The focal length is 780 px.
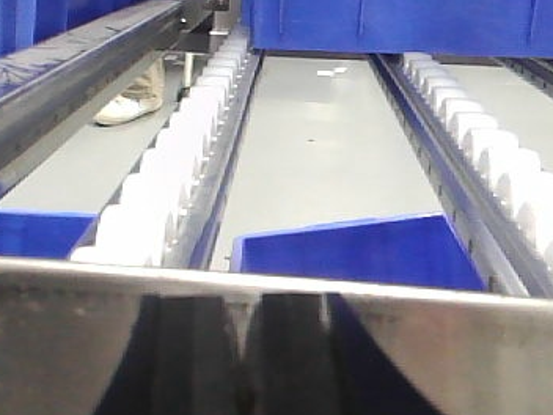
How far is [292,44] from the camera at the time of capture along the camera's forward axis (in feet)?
2.217

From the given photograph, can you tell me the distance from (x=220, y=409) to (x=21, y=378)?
91 mm

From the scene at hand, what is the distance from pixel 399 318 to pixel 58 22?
437 mm

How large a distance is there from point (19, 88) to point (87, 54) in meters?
0.087

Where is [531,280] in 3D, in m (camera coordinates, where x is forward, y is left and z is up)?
(0.286, -0.090, -0.025)

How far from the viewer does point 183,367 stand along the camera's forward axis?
9.4 cm

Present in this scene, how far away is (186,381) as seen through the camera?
3.61 inches

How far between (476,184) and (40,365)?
0.258 m

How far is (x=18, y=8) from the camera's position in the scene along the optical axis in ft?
1.499

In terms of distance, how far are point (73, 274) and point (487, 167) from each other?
0.260 m

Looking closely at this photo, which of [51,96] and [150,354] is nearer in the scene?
[150,354]

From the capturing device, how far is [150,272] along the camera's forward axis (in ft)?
0.518

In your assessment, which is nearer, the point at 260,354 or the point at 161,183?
the point at 260,354

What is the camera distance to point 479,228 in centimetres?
34.6

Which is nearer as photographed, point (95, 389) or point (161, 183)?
point (95, 389)

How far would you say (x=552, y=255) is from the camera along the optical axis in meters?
0.285

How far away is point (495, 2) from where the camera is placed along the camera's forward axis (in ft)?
2.098

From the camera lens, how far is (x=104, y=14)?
701 mm

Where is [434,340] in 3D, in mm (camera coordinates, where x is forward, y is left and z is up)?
(167, -33, -27)

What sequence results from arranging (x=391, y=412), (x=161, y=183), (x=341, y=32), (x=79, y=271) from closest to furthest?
(x=391, y=412) < (x=79, y=271) < (x=161, y=183) < (x=341, y=32)

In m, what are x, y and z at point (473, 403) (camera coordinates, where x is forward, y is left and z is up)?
(0.165, -0.040, -0.039)

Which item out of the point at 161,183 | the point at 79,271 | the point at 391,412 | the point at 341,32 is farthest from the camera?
the point at 341,32

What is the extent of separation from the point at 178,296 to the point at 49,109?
0.256 meters
